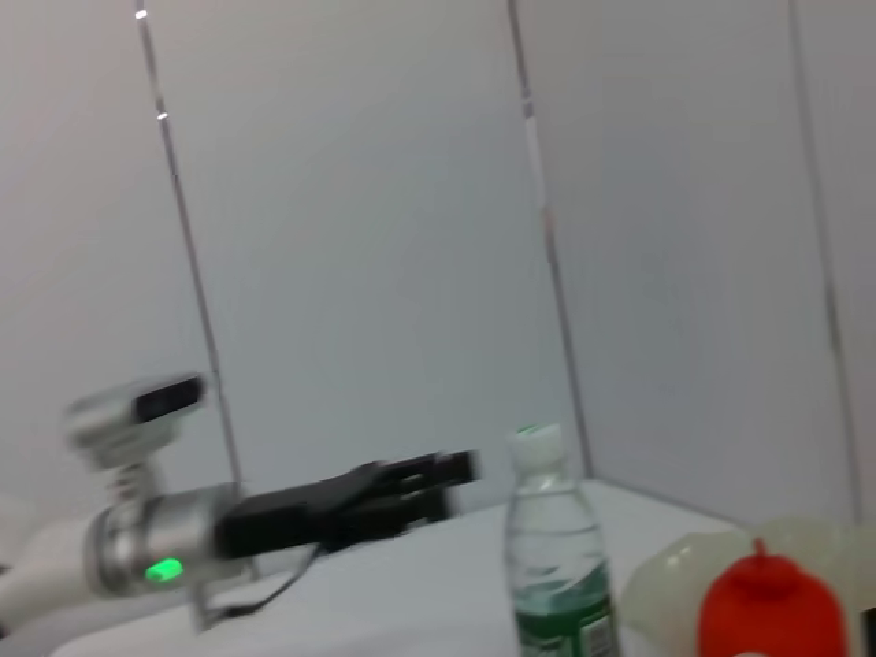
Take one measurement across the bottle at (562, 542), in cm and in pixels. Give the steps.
Actual span ≈ 5.6 cm
Edges: (504, 550), (602, 538)
Apparent span = √((602 - 504)² + (550 - 538)²) = 99 px
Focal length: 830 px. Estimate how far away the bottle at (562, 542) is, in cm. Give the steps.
Depth = focal length × actual span / apparent span = 830 × 5.6 / 99 = 46.9 cm
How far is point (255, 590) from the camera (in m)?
0.827
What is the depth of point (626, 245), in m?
0.838
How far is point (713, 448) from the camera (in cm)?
77.3
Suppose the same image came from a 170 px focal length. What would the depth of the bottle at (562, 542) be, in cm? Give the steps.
Depth = focal length × actual span / apparent span = 170 × 5.6 / 99 = 9.6 cm
